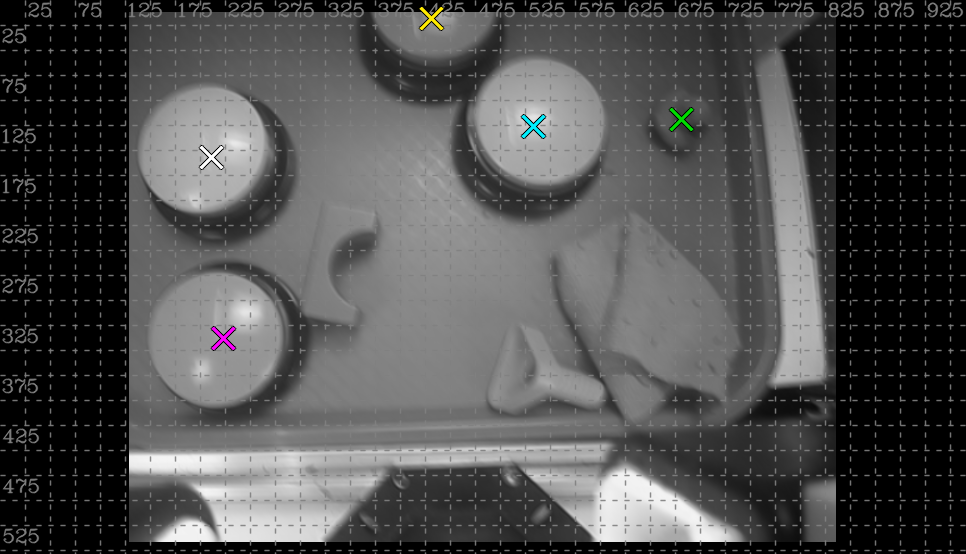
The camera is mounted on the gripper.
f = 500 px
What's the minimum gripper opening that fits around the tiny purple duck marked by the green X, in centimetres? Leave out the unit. 3.0
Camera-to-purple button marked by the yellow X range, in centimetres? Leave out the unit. 27.0
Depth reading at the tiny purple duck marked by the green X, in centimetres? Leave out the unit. 29.0
